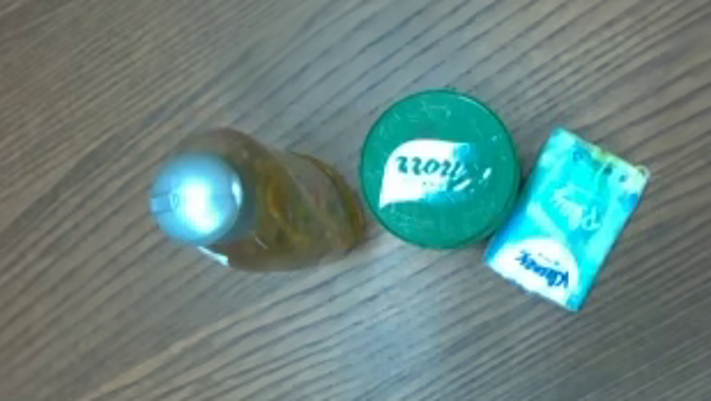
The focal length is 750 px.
Operator: Let's figure out how wide the green-lidded jar is.
Robot: 0.063 m
Operator: Can you tell me which is farther away, the yellow bottle or the green-lidded jar?
Robot: the green-lidded jar
Operator: What's the distance from my viewpoint to the teal packet?
Robot: 0.347 m
Operator: What's the spatial distance between the green-lidded jar at x=440, y=160 and the teal packet at x=553, y=243?
Robot: 0.084 m
